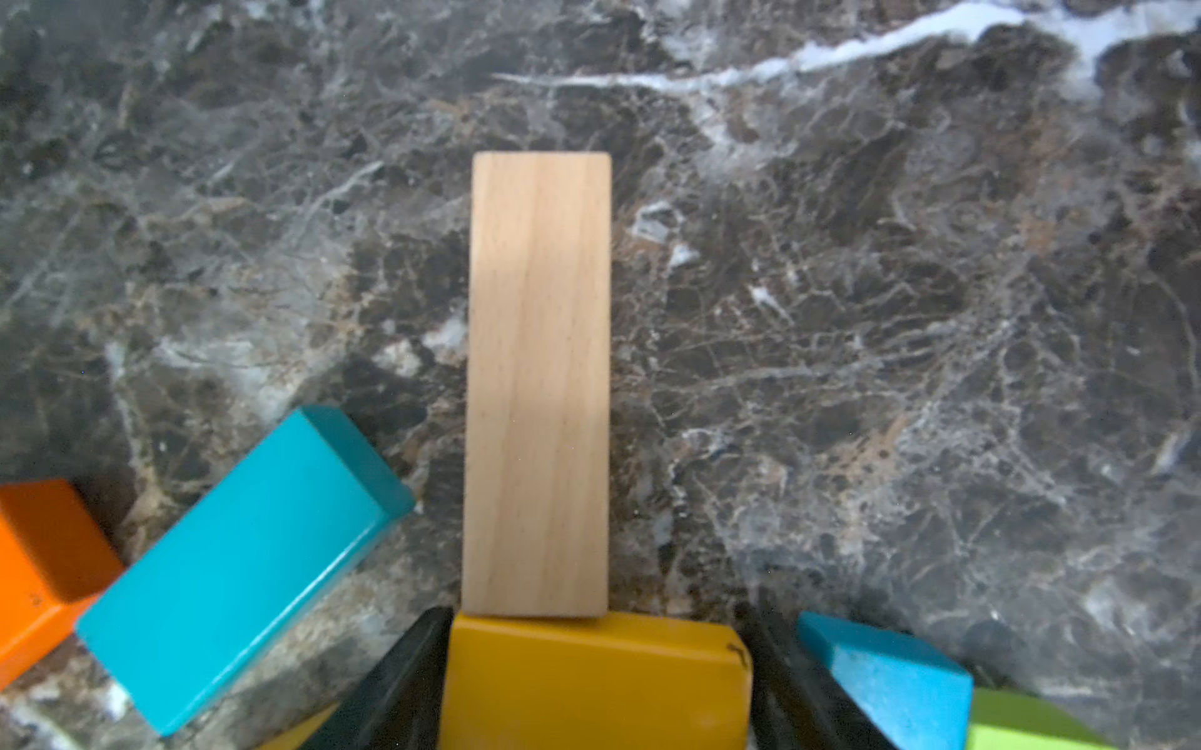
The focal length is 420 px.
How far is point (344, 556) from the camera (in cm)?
8.4
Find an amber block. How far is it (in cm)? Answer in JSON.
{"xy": [594, 687], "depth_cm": 8.0}
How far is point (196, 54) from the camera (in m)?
0.106
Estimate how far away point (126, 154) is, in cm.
10.5
